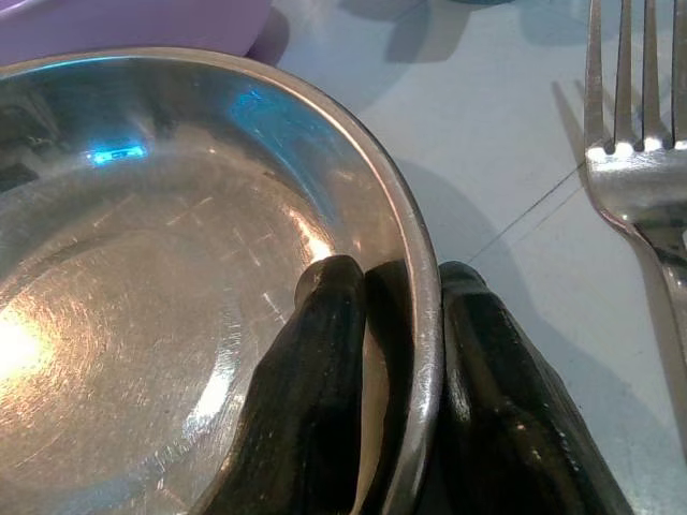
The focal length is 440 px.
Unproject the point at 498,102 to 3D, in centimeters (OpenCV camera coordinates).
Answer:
(5.2, -5.0, 14.6)

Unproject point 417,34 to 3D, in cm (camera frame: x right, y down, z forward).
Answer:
(3.0, -9.0, 18.0)

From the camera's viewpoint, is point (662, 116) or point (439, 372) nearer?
point (439, 372)

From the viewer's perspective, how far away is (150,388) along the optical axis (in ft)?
0.36

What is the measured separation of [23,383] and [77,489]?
0.03 meters

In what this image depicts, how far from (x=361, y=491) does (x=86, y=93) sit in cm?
13.5

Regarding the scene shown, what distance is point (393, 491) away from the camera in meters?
0.06

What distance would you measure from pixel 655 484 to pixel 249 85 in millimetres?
123

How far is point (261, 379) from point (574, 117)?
12.3cm

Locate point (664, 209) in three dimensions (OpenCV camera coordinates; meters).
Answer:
(0.077, -0.010, 0.105)

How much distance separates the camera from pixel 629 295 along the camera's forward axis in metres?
0.10

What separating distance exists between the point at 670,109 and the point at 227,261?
0.13 meters

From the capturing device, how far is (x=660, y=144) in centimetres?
11.2

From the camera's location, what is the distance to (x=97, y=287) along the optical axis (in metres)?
0.13

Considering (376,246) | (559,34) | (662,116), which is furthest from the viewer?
(559,34)

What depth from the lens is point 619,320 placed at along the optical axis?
3.92 inches

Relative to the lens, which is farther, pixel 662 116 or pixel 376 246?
pixel 662 116

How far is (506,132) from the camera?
0.454 ft

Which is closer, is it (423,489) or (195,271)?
(423,489)

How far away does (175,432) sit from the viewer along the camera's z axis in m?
0.10

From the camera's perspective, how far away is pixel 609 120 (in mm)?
128

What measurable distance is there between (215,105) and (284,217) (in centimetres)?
3.7

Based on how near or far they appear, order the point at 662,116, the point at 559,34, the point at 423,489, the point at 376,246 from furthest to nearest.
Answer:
the point at 559,34, the point at 662,116, the point at 376,246, the point at 423,489
